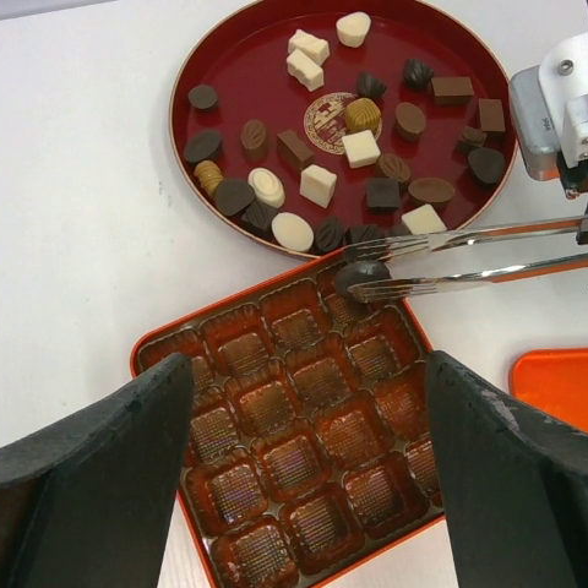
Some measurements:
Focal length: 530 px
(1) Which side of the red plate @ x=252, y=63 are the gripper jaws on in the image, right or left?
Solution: right
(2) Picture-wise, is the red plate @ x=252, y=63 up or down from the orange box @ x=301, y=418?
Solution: up
